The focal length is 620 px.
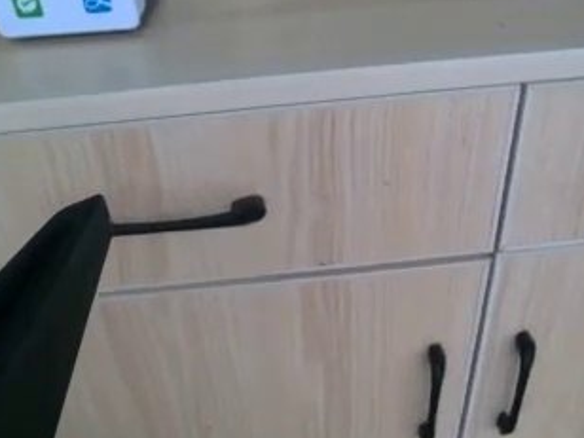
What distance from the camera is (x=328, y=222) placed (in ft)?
1.449

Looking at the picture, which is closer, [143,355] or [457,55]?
[457,55]

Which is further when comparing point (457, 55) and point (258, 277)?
point (258, 277)

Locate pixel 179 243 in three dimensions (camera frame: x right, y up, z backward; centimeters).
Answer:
(-7.9, -1.7, -43.8)

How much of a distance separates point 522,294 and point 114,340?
1.131 ft

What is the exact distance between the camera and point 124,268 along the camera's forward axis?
1.465 ft

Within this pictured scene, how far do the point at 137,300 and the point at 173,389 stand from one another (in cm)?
11.5

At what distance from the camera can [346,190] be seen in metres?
0.426

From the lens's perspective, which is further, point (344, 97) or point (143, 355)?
point (143, 355)

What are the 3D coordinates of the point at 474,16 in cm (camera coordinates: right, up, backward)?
(12.8, 14.2, -43.0)

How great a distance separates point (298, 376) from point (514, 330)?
7.96 inches

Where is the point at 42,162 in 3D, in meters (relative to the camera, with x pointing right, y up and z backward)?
(-0.153, 0.035, -0.383)

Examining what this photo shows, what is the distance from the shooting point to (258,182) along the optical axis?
16.19 inches

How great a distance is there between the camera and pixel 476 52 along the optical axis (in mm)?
387

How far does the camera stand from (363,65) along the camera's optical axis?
37.8 cm

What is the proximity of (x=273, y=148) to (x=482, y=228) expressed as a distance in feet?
0.592

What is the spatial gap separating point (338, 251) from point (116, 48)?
0.209 metres

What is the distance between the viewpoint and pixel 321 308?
502 mm

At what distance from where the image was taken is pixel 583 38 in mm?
396

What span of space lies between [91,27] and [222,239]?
6.61 inches

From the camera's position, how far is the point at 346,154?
406 millimetres
